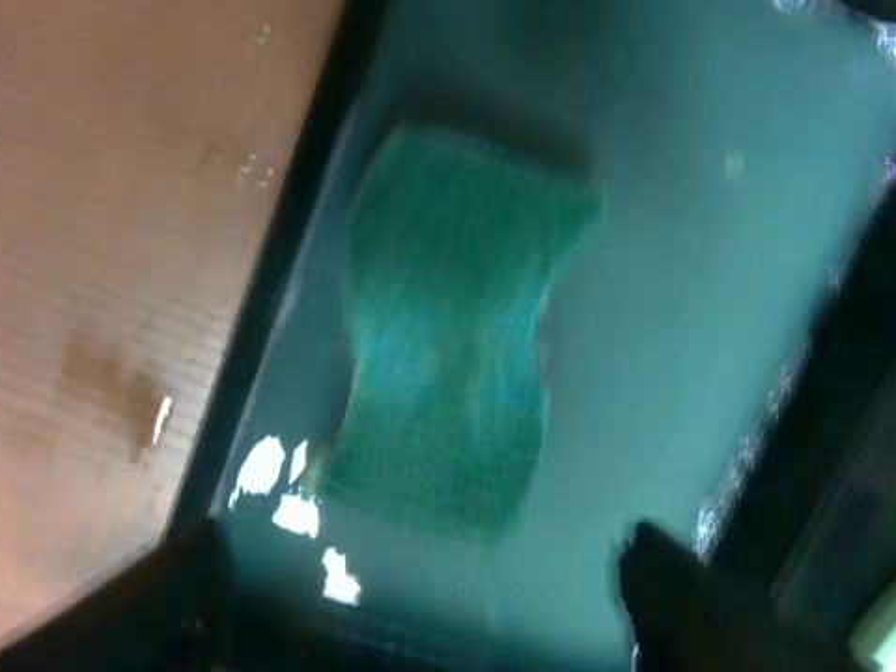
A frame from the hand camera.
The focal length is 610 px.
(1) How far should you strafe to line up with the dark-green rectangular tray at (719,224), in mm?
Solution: It comes to 98 mm to the right.
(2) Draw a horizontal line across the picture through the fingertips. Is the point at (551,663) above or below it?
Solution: The point at (551,663) appears below the fingertips in the picture.
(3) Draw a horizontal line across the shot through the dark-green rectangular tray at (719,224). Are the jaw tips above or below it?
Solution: In the shot, the jaw tips are below the dark-green rectangular tray at (719,224).
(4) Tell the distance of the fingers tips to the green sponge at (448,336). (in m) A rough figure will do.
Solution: 0.09 m away.
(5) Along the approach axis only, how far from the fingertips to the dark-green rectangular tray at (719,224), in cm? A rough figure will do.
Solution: 12 cm along the approach axis.
